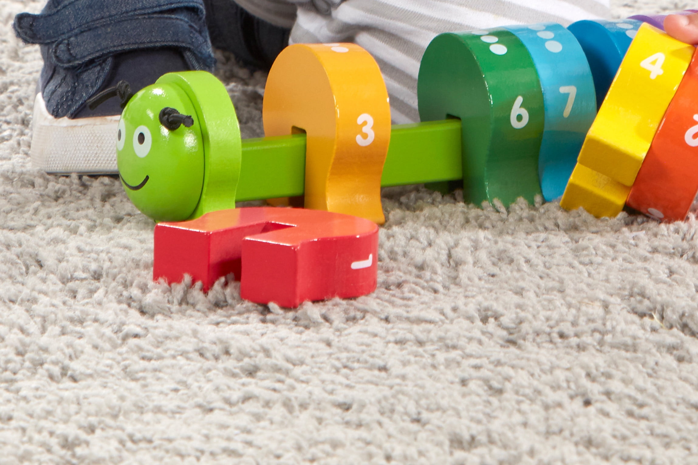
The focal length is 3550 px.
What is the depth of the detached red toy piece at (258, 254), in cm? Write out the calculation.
Endpoints: (154, 251), (377, 260)
Real size ≈ 8.6 cm
Apparent size = sqrt((377 - 154)^2 + (260 - 251)^2) = 223 px
Distance from the camera = focal length * real size / apparent size = 3550 * 8.6 / 223 = 136.9 cm
